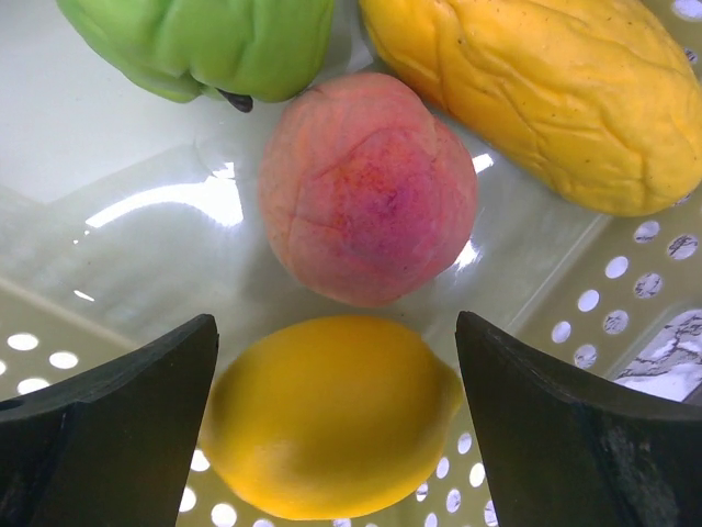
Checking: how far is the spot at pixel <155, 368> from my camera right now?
10.1 centimetres
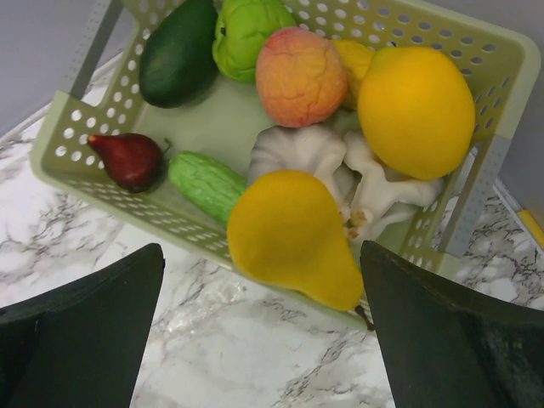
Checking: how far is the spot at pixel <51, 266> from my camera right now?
32.1 centimetres
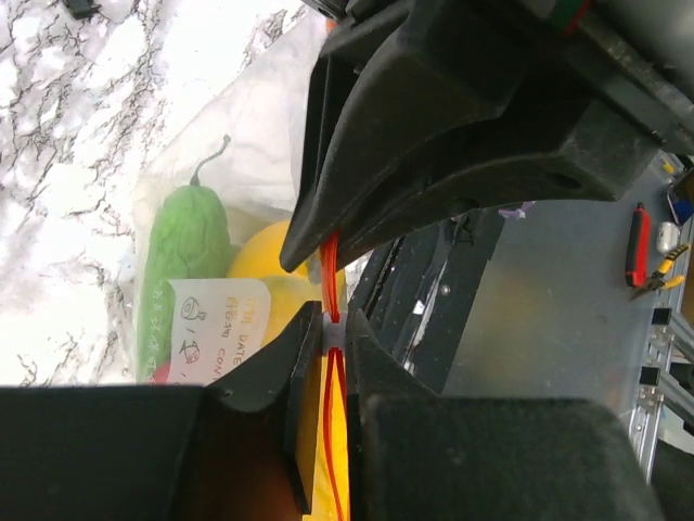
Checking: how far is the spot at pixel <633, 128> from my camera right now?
7.8 centimetres
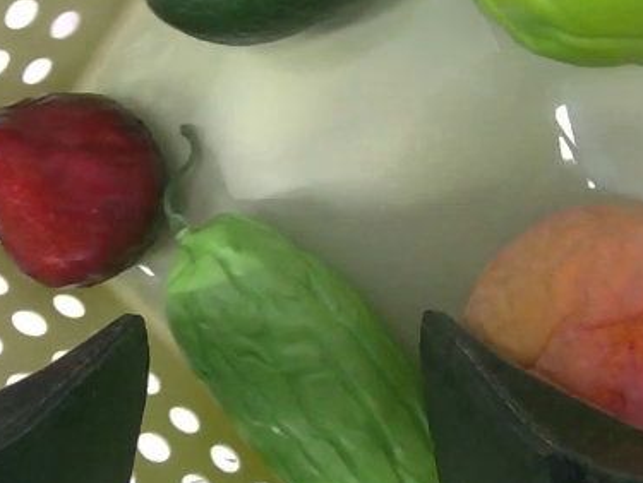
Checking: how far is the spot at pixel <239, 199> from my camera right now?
18.6 centimetres
